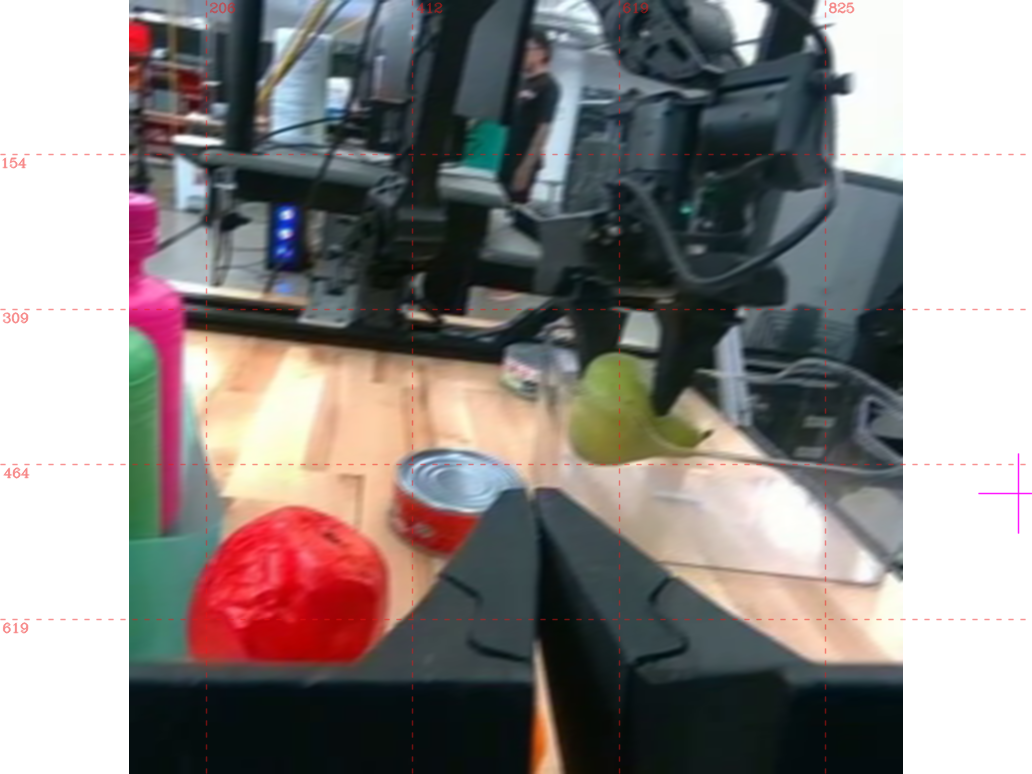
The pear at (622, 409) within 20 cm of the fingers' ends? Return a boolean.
False
